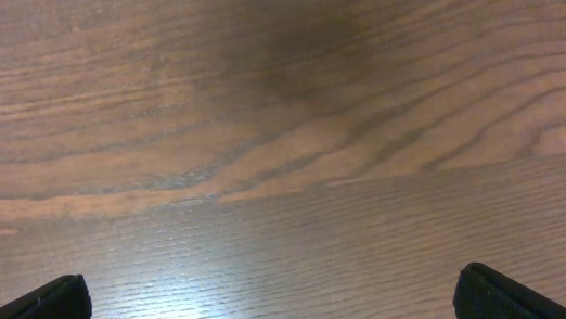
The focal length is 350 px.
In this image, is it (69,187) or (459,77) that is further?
(459,77)

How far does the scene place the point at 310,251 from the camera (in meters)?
0.240

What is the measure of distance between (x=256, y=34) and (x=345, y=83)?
0.070 m

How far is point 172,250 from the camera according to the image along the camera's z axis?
0.233m

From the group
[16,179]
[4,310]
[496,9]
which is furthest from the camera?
[496,9]

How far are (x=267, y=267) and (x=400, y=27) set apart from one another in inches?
7.47

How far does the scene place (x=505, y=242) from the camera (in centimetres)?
25.0

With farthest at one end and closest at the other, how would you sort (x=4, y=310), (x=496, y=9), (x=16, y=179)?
(x=496, y=9), (x=16, y=179), (x=4, y=310)

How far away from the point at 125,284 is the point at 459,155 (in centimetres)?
24.6

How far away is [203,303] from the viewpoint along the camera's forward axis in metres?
0.232

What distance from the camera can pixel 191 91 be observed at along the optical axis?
0.240m

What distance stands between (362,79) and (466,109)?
7.5 cm

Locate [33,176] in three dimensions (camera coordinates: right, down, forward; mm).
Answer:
(-172, 11, 229)

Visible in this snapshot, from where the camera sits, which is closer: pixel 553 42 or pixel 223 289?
pixel 223 289

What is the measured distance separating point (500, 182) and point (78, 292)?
0.862ft

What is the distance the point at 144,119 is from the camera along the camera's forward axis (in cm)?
23.7

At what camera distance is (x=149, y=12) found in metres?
0.241

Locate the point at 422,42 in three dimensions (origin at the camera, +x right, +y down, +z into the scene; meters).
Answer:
(0.096, -0.081, 0.254)

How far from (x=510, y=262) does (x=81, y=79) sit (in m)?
0.321

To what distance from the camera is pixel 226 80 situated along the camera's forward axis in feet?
0.795

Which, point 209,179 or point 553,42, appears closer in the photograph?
point 209,179

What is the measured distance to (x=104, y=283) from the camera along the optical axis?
22.8cm

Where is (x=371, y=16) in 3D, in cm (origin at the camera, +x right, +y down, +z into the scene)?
(6.1, -9.9, 25.2)
